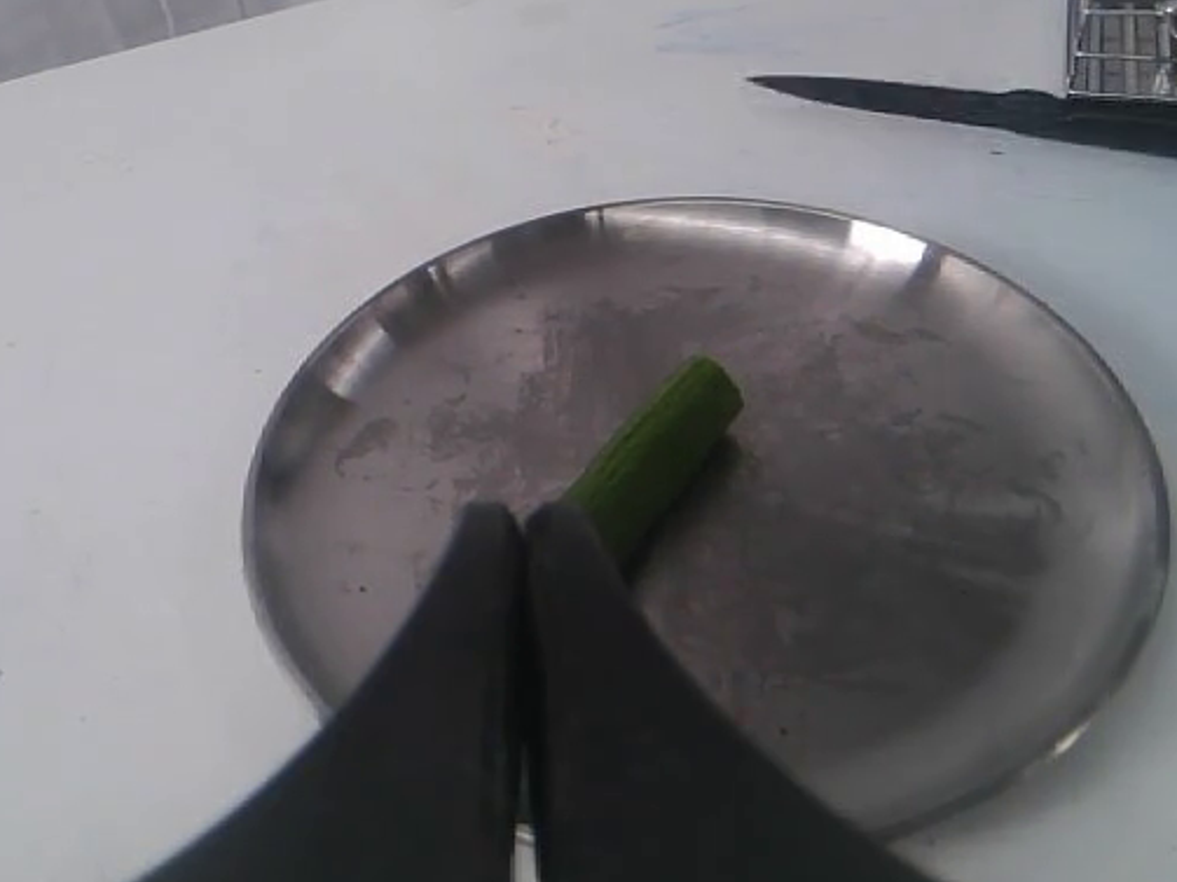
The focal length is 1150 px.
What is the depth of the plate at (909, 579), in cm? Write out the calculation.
True size ~ 24.8 cm
Edges: (287, 392), (1161, 593)
Size in pixels = sqrt((1161 - 287)**2 + (593 - 392)**2) = 897 px
Depth = focal length * true size / size in pixels = 1150 * 24.8 / 897 = 31.8 cm
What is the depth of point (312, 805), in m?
0.067
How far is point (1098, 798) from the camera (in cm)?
24.6
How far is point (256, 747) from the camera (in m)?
0.280
